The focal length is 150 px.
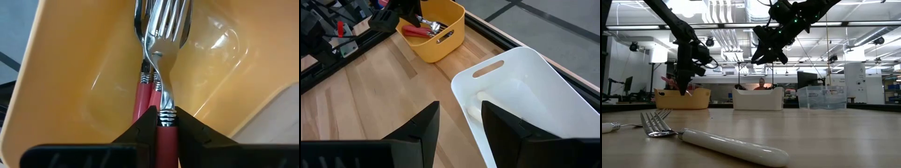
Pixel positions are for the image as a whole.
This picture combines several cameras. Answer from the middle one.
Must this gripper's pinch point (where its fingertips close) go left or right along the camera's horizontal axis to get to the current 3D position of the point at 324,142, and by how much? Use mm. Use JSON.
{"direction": "left", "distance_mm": 39}

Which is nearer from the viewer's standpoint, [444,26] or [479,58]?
[479,58]

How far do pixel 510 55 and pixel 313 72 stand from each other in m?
0.55

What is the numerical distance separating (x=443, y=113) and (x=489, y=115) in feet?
0.70

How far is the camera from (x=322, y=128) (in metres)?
0.35

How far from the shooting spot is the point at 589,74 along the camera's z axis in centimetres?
107.3

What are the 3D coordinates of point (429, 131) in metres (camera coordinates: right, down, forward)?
(-0.009, 0.023, 0.072)

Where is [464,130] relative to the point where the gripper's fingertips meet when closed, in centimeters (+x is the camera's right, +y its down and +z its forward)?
(1.6, 6.7, 16.1)

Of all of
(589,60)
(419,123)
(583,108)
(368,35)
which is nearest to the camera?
(419,123)

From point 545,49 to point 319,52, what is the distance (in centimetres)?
146.5

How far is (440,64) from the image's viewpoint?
364mm

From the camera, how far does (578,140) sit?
39mm

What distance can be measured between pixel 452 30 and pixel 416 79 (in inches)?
5.44

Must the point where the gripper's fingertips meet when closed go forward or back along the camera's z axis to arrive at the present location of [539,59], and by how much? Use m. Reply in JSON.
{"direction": "forward", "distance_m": 0.108}

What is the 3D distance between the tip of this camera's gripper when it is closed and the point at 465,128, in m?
0.18

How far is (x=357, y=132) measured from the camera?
12.75 inches

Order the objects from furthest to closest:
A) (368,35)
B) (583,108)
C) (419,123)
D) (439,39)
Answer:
(368,35) → (439,39) → (583,108) → (419,123)

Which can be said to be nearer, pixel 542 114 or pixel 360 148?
pixel 360 148

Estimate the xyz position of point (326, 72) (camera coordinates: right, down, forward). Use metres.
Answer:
(-0.361, -0.031, 0.441)

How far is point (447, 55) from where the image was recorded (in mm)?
374

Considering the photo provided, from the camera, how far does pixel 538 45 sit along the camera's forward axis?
1309 millimetres

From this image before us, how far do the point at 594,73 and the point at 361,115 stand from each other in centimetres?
144.3

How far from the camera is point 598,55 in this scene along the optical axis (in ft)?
3.71

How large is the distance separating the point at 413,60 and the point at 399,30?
0.11 meters

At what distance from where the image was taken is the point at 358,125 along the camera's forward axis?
33.3 centimetres

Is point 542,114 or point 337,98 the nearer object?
point 542,114

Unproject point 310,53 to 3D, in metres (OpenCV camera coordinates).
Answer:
(-0.369, -0.077, 0.397)
